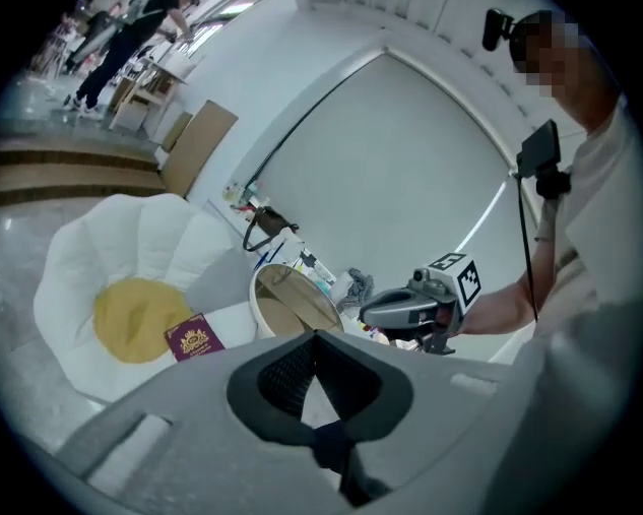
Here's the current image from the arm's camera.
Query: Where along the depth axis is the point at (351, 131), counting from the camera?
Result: about 1.068 m
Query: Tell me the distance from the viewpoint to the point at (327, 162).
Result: about 1.151 m
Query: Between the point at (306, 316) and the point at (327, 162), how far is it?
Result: about 1.258 m
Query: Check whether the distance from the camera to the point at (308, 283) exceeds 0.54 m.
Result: yes
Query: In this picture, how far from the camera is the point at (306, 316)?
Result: about 1.131 m
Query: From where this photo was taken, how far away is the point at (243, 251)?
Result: about 1.122 m
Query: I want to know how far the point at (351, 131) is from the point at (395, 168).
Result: about 0.484 m
